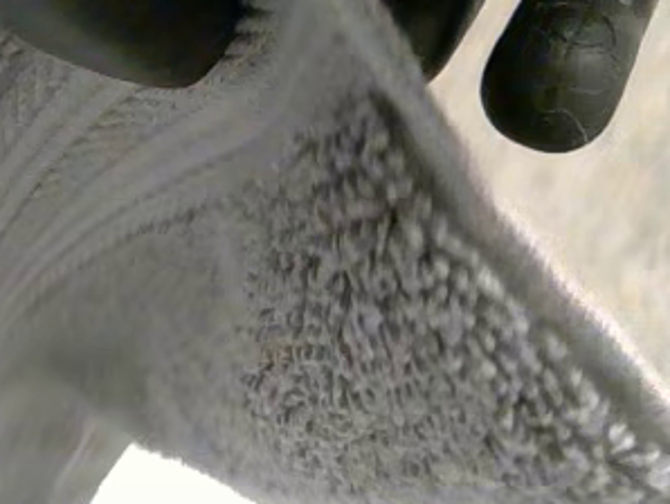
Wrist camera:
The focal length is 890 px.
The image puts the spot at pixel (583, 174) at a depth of 26.7 inches.
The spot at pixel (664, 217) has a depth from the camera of 26.2 inches.
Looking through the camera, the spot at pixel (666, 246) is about 26.2 inches away.
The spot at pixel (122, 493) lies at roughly 24.6 inches from the camera.
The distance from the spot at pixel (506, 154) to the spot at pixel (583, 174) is 2.3 inches.
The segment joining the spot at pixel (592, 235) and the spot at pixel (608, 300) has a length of 1.9 inches.
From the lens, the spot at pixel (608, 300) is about 26.8 inches away.
